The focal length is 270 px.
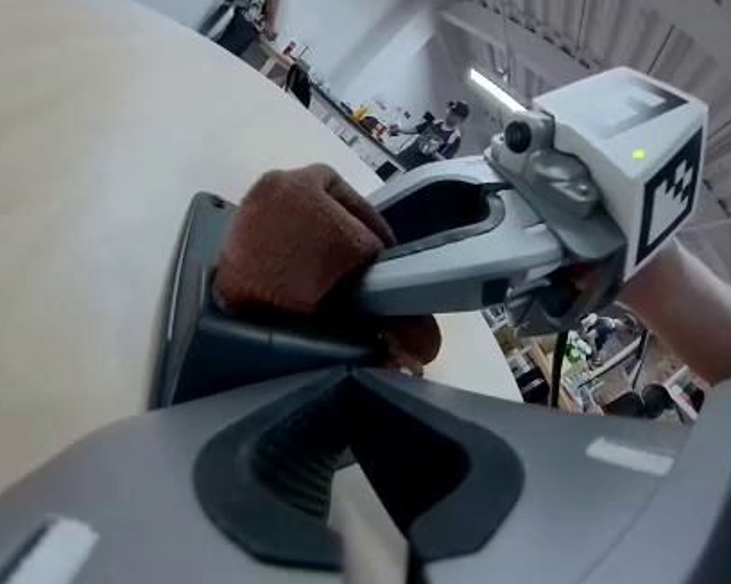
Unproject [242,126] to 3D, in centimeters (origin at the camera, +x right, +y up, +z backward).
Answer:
(-14.2, 18.8, -25.3)

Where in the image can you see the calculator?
(196,332)

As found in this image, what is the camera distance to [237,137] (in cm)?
22.7

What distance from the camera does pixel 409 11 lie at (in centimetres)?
237.7

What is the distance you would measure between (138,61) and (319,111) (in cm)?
286.8

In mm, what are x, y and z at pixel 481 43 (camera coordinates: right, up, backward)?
(1876, 3649, -2881)

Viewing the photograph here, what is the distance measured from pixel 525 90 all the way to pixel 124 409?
5.125 metres

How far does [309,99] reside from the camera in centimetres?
139.9

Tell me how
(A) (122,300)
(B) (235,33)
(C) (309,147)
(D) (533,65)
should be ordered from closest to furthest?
1. (A) (122,300)
2. (C) (309,147)
3. (B) (235,33)
4. (D) (533,65)

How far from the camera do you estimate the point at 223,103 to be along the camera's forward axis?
0.249m

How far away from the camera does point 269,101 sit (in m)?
0.404

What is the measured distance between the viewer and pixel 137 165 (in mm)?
114

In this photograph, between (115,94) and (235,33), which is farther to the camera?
(235,33)

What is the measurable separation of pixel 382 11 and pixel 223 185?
4.058 m

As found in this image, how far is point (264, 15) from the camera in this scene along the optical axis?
136.6cm

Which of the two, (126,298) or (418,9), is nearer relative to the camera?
(126,298)

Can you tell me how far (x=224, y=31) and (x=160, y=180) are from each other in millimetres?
2553

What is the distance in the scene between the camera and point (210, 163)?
0.171m
